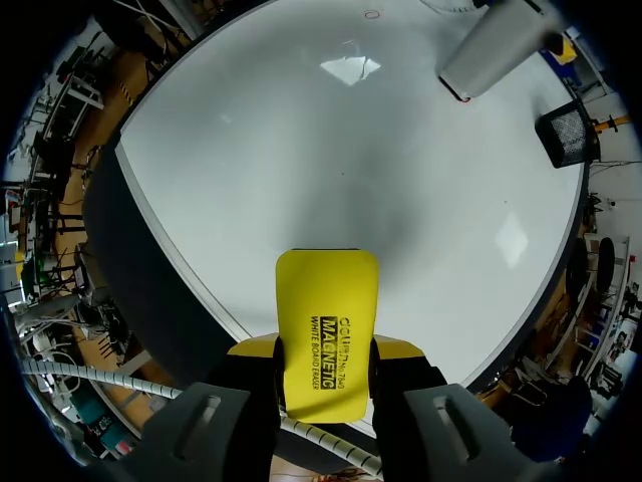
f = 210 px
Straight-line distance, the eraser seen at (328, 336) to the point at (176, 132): 25 cm.
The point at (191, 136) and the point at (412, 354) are 26 cm apart.
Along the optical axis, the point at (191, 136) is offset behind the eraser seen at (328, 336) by 7 cm.
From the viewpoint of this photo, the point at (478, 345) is 17 cm away.
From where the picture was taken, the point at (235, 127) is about 16 cm away.
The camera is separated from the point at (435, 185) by 16 cm.
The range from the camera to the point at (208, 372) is 18 cm.
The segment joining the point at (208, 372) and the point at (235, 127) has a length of 26 cm.
